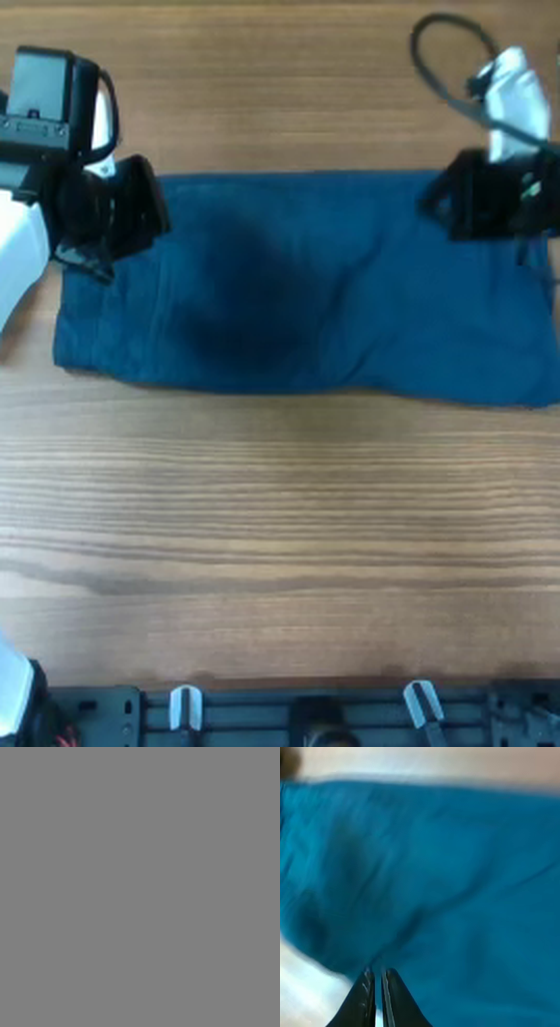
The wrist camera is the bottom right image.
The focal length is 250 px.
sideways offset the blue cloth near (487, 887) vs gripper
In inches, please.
3.6 inches to the right
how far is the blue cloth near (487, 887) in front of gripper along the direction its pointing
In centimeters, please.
about 13.5 centimeters
